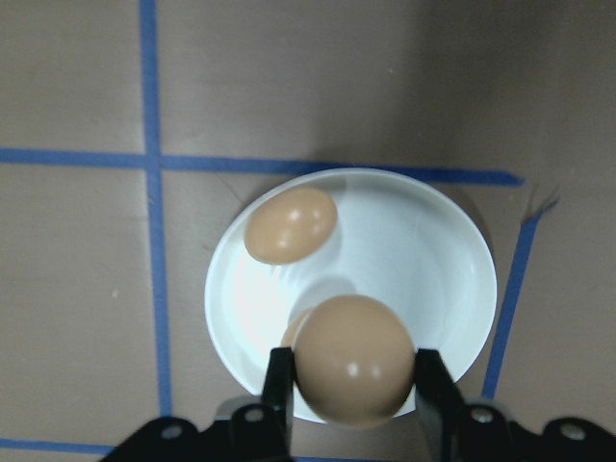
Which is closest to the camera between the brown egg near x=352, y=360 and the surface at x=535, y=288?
The brown egg near x=352, y=360
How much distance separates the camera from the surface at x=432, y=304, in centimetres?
30.0 cm
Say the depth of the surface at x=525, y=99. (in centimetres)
26.1 cm
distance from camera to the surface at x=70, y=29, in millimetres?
255 mm
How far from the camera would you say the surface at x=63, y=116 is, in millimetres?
271 mm
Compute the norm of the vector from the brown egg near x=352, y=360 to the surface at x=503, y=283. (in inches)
8.3 in
